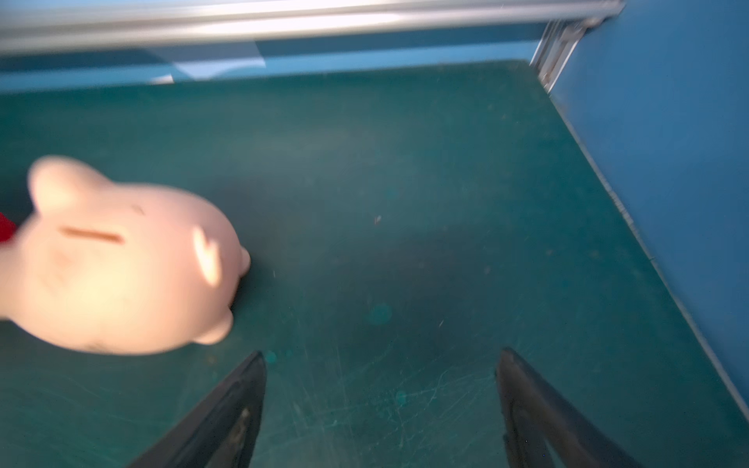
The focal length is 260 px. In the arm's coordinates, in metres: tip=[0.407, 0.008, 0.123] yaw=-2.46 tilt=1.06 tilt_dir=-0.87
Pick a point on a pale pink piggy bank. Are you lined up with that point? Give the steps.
Pale pink piggy bank: at (126, 260)
Going straight down, the gripper lands at: (377, 393)
Gap right in the picture ≈ -0.134 m
Gap up in the picture ≈ 0.051 m
Picture right, in the arm's axes = (cos(yaw), sin(yaw)) = (cos(-2.46), sin(-2.46)) = (-0.777, -0.630)
Picture up, in the arm's axes = (-sin(yaw), cos(yaw)) = (0.630, -0.777)
Move = gap right × picture right + gap up × picture up = -0.134 × (-0.777, -0.630) + 0.051 × (0.630, -0.777) = (0.136, 0.045) m
New position = tip + move = (0.407, 0.008) + (0.136, 0.045) = (0.543, 0.053) m
Length of the move = √(0.136² + 0.045²) = 0.143 m
Lined up (within 0.02 m)? 0.143 ≥ 0.02, so no
